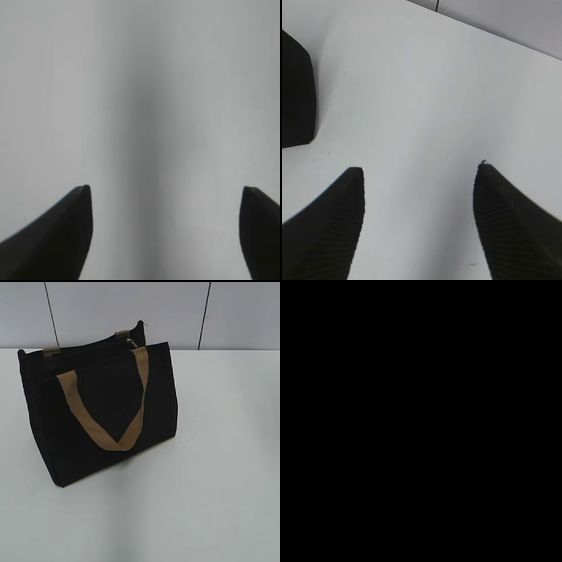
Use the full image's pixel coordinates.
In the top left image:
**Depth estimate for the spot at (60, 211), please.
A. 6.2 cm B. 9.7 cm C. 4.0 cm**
B

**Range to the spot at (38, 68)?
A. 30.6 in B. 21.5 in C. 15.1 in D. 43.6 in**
C

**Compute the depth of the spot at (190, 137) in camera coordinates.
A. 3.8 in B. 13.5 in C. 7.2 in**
B

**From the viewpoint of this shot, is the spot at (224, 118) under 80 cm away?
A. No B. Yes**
B

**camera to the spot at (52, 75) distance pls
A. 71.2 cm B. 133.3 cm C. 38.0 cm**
C

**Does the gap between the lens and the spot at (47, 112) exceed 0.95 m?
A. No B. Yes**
A

